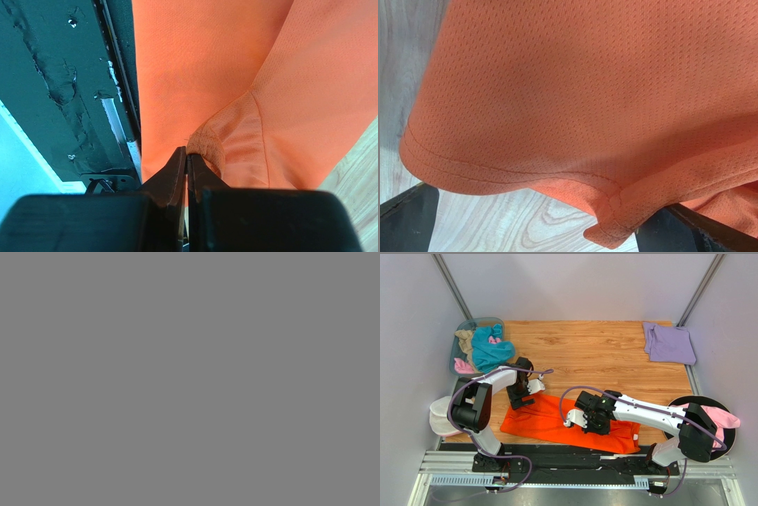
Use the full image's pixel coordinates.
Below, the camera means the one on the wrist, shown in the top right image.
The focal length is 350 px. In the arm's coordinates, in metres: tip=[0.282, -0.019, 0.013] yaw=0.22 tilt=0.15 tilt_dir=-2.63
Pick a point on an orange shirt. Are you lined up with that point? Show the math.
Orange shirt: at (638, 71)
Where the gripper would land: (534, 191)
Error right in the image ≈ 0.029 m
Error up in the image ≈ 0.065 m
Image right, in the arm's axes = (cos(yaw), sin(yaw)) = (cos(0.22), sin(0.22)) = (0.976, 0.218)
Image up, in the arm's axes = (-sin(yaw), cos(yaw)) = (-0.218, 0.976)
Move = error right × image right + error up × image up = 0.029 × (0.976, 0.218) + 0.065 × (-0.218, 0.976) = (0.014, 0.070) m
Goal = tip + move = (0.282, -0.019) + (0.014, 0.070) = (0.296, 0.051) m
Distance to move = √(0.014² + 0.070²) = 0.071 m
Lined up (within 0.02 m)? 0.071 ≥ 0.02, so no
